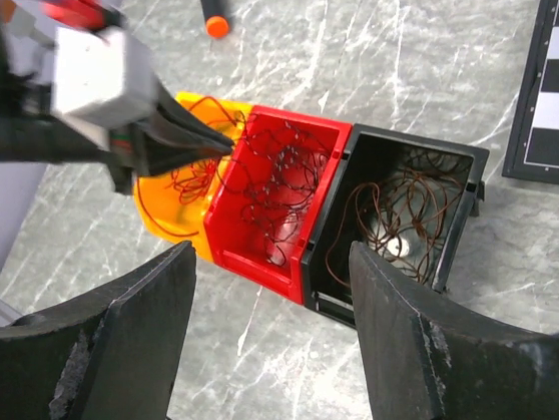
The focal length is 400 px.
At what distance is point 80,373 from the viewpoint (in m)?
0.07

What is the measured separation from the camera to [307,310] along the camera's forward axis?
423 mm

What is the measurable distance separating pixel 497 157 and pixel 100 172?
1.867ft

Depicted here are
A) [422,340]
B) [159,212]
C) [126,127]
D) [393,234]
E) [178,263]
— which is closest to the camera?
[422,340]

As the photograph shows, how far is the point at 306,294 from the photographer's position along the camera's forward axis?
14.88 inches

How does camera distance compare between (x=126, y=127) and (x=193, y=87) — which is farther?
(x=193, y=87)

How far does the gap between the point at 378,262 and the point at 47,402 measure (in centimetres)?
8.8

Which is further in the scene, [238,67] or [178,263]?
[238,67]

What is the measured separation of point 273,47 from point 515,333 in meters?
0.54

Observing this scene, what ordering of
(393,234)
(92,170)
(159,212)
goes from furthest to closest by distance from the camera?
(92,170)
(159,212)
(393,234)

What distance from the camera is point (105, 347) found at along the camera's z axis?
0.253 feet

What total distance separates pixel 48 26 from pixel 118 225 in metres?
0.41

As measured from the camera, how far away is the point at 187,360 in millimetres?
473

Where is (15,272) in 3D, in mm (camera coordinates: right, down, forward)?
(-449, 105, 672)

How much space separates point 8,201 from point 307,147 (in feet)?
1.92

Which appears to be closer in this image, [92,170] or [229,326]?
[229,326]

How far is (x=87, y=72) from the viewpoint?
203 mm

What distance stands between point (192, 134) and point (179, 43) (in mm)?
399

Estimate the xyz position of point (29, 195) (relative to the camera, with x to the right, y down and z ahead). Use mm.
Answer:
(-469, -26, 739)

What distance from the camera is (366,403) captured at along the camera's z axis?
371mm

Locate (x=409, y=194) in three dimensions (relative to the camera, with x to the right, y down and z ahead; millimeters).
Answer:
(134, -16, 403)

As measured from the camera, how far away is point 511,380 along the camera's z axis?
4.7cm

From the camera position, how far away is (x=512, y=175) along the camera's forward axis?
1.146 ft
